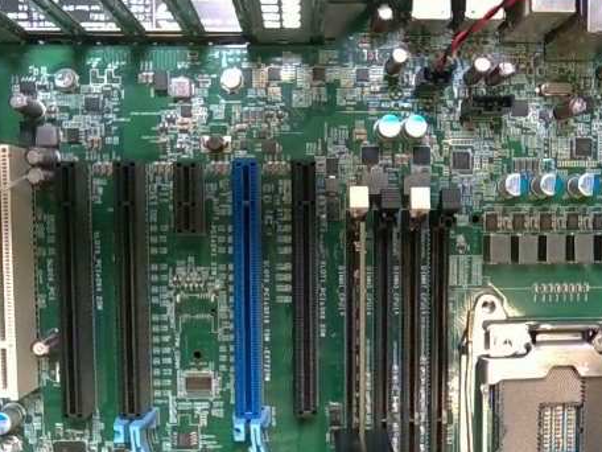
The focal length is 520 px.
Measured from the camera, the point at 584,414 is 18.7 cm away.
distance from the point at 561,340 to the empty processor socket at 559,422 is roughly 3.1 cm
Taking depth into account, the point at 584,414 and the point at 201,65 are 19.2 cm apart.
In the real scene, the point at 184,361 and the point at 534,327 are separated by 13.0 cm, point to point.
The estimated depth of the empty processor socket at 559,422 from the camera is 18.7 cm.
